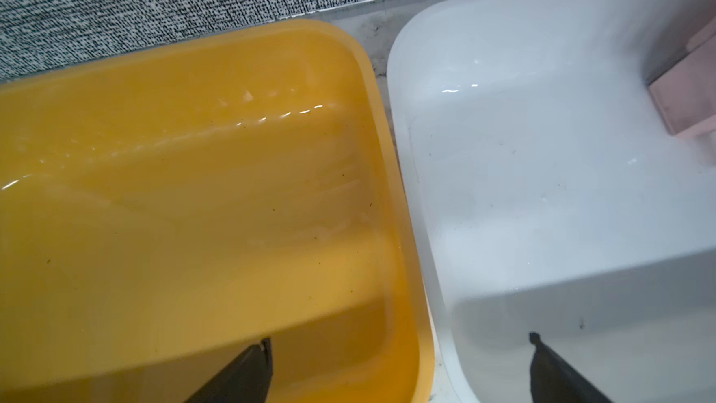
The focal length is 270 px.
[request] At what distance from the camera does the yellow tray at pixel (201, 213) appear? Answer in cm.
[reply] 21.7
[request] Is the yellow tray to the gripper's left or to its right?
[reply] left
